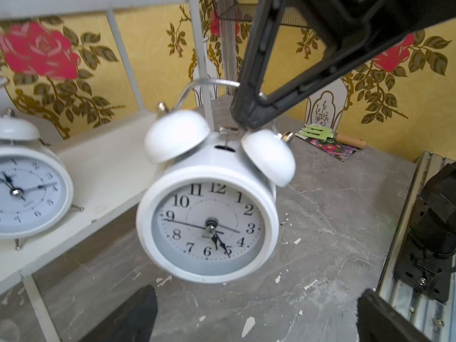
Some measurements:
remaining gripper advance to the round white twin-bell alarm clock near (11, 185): 4 in
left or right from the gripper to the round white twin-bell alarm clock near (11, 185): left
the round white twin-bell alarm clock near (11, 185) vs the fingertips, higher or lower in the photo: higher
